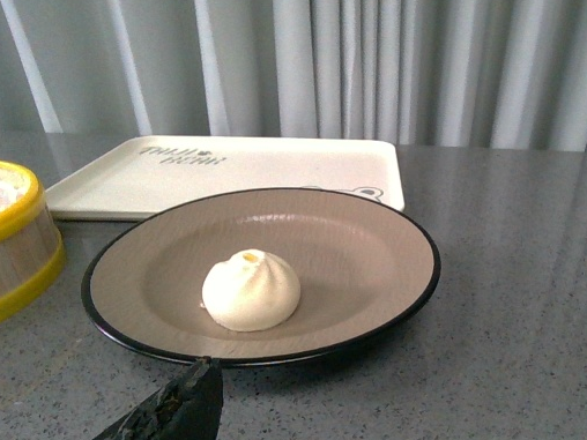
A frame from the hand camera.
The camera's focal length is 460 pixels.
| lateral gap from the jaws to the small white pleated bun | 7.1 centimeters to the left |
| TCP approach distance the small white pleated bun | 14.2 centimeters |
